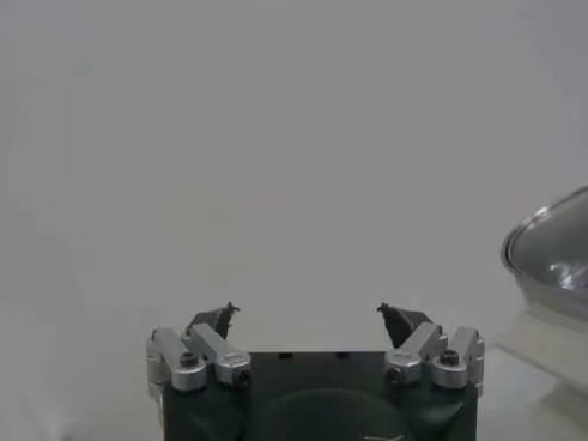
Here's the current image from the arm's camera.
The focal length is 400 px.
depth of the spot at 56,234 (millimeters): 547
the spot at 482,240 distance from lens (millimeters): 592
the spot at 371,254 distance from lens (millimeters): 584
the spot at 22,182 depth value (millimeters): 535
the spot at 171,48 depth estimate (millimeters): 531
the spot at 489,95 depth (from camera) (millimeters): 574
the spot at 19,212 camera distance (millimeters): 540
